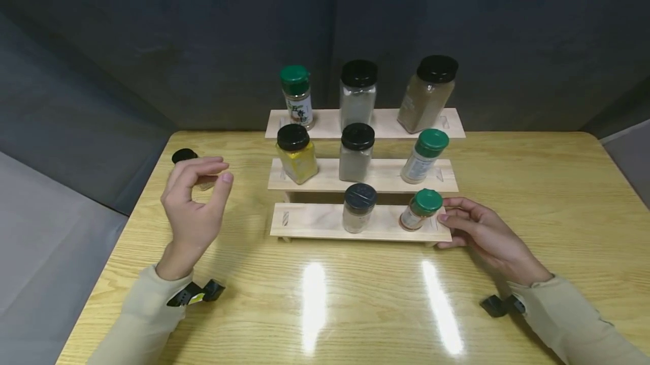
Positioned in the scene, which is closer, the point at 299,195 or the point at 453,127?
the point at 453,127

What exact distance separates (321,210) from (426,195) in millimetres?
174

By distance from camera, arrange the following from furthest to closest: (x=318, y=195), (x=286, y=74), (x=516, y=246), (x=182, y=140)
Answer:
(x=182, y=140) > (x=318, y=195) > (x=516, y=246) > (x=286, y=74)

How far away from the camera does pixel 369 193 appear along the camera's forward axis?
317 mm

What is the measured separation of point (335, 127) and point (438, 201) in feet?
0.61

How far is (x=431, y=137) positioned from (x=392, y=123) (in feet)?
0.26

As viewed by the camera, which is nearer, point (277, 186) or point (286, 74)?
point (286, 74)

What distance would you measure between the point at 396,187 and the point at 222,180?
0.25 meters

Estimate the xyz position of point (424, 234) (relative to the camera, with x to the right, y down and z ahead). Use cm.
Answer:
(17.3, 9.4, 39.7)

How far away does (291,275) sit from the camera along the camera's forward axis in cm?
43.0

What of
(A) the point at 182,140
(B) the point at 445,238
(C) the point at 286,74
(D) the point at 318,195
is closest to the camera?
(C) the point at 286,74

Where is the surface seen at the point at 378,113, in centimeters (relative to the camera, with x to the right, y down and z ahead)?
(9.5, -11.7, 38.5)

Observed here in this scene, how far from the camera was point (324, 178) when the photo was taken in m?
0.40

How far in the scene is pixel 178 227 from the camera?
29.9cm

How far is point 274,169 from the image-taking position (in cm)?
41.7

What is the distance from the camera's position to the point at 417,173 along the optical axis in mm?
356

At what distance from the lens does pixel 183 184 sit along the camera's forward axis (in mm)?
295

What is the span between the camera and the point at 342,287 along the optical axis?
0.41 metres

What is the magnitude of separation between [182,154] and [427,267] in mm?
494

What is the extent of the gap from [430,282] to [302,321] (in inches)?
8.53

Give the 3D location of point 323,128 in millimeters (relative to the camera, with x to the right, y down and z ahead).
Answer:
(10, -90, 379)

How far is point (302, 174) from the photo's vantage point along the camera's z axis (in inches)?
14.39

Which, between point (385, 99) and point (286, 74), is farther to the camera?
point (385, 99)
